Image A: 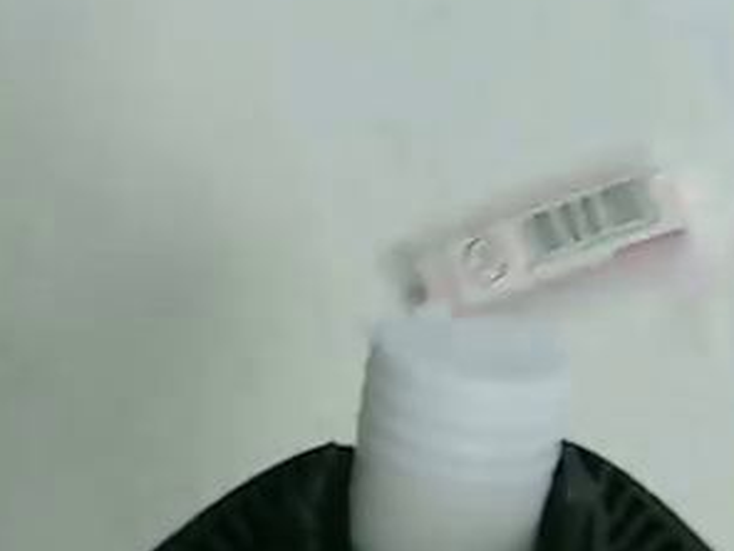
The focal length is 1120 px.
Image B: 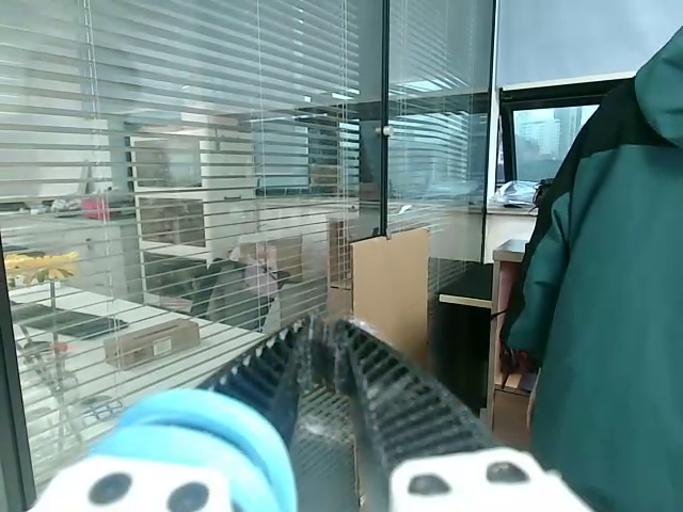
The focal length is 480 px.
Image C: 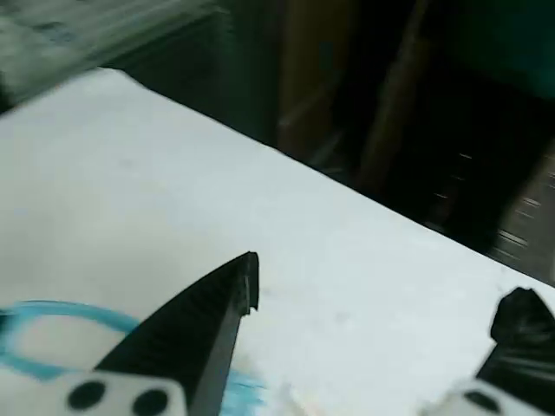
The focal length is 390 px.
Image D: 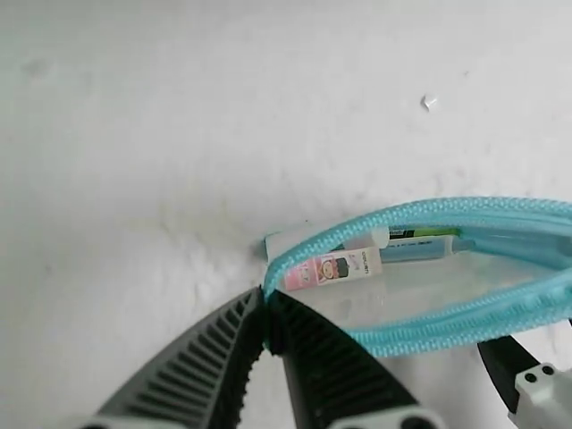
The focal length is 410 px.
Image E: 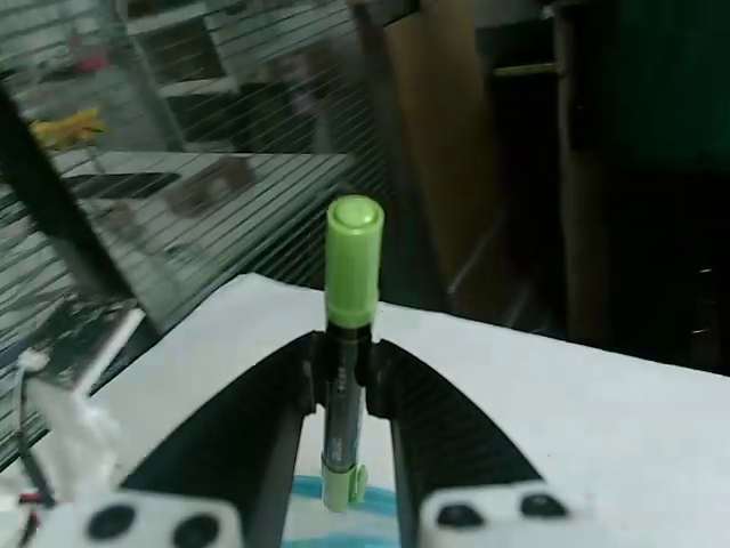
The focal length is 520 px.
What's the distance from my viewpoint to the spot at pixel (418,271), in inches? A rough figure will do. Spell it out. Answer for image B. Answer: Sixty-three inches
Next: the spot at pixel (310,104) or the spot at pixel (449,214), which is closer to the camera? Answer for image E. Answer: The spot at pixel (310,104)
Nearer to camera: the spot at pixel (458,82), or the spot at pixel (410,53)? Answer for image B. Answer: The spot at pixel (410,53)
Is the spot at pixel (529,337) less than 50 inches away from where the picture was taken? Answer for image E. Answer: Yes
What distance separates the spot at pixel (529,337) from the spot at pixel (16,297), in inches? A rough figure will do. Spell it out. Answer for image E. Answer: Twenty-five inches
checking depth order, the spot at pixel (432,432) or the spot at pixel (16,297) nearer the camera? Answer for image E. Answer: The spot at pixel (432,432)
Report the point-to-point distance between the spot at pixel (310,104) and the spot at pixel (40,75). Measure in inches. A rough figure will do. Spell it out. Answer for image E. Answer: Twenty inches
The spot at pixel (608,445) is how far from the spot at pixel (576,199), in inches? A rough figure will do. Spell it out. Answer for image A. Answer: Two inches
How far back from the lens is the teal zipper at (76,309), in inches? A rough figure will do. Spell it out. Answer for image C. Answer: Sixteen inches
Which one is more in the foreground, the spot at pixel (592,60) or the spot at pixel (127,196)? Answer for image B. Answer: The spot at pixel (127,196)
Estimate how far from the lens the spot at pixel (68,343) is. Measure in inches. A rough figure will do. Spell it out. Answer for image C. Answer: Sixteen inches
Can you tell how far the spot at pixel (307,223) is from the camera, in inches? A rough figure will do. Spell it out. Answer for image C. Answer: Twenty inches
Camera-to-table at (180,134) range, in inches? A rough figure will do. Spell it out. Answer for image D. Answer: Twelve inches
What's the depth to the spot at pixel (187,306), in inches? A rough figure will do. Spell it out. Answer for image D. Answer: Twelve inches
